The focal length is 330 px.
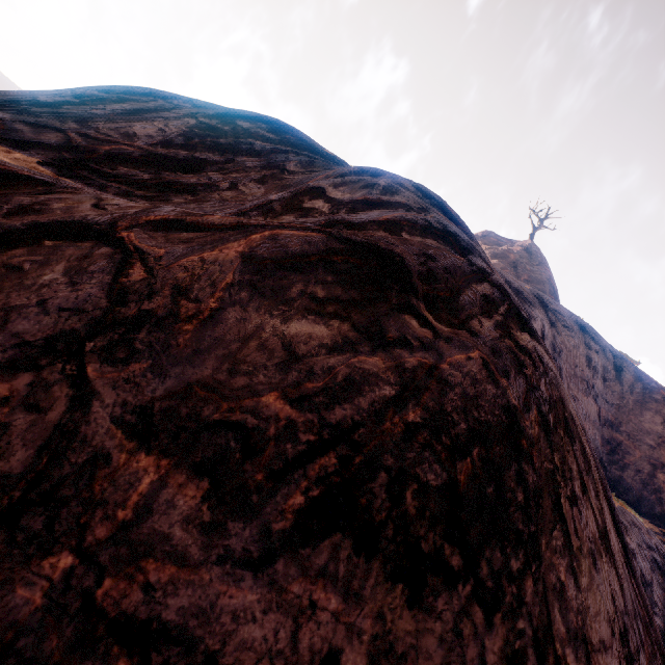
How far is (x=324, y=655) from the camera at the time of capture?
22.1 inches

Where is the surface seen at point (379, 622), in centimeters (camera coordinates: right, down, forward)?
(9, 54, 61)

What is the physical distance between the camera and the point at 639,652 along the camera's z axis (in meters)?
1.10

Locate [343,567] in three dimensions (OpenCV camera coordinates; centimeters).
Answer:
(2, 45, 63)

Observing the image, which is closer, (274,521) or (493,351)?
(274,521)

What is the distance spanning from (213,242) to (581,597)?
1.49m

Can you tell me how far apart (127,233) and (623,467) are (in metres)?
18.3

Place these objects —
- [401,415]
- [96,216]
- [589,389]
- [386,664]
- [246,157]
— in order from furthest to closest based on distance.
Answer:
1. [589,389]
2. [246,157]
3. [96,216]
4. [401,415]
5. [386,664]

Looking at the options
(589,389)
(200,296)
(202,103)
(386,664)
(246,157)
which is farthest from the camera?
(589,389)

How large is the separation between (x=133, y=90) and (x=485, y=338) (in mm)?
6275

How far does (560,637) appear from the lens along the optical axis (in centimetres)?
82

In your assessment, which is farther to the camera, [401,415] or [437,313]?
[437,313]

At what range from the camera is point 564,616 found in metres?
0.85

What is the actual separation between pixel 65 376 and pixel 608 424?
18.4 meters

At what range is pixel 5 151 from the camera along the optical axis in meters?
2.41

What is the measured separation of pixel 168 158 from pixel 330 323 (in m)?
3.30

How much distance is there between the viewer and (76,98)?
14.8 feet

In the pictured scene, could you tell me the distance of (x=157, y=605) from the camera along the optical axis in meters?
0.54

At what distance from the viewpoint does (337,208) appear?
1.86m

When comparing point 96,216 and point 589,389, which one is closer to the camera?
point 96,216

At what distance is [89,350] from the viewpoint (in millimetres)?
768

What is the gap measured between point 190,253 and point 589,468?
1.62 meters

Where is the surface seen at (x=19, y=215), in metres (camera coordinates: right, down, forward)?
(-0.93, -0.35, 0.99)
